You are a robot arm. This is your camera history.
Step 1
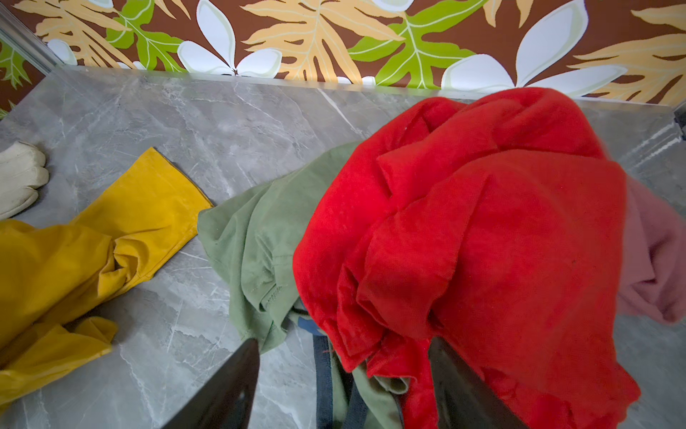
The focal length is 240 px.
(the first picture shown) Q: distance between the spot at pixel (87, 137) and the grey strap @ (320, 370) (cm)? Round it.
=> 54cm
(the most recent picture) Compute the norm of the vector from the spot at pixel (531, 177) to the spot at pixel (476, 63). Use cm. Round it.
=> 33cm
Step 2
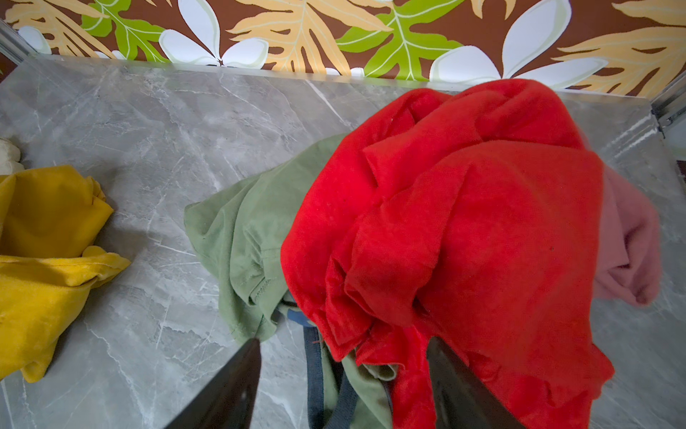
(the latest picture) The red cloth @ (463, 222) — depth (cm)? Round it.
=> 12cm
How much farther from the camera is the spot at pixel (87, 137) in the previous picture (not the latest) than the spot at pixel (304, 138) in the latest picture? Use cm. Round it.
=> 7cm
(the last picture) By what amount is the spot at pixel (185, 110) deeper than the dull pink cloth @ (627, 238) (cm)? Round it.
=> 18cm
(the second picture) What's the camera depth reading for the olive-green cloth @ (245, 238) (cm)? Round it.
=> 21cm
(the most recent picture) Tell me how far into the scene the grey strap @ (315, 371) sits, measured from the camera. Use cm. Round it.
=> 21cm
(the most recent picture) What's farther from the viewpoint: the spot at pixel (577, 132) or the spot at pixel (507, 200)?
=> The spot at pixel (577, 132)
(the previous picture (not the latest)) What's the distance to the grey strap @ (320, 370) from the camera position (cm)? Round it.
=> 21cm
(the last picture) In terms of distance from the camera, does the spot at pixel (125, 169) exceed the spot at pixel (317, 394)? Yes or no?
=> Yes
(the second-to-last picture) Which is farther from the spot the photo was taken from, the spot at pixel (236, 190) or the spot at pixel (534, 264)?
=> The spot at pixel (236, 190)
